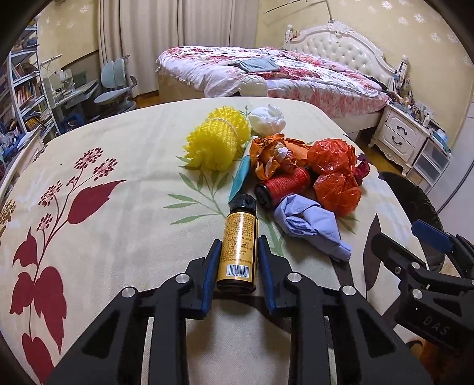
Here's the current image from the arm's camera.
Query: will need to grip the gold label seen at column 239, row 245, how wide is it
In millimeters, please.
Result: 20 mm
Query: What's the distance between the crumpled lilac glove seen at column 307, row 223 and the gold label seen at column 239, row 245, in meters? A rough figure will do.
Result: 0.06 m
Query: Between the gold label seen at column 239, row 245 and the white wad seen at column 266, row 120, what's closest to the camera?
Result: the gold label
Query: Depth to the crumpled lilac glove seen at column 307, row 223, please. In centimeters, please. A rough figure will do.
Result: 13 cm
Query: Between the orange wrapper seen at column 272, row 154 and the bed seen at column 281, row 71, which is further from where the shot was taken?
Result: the bed
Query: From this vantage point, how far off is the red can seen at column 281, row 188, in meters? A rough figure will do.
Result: 0.15 m
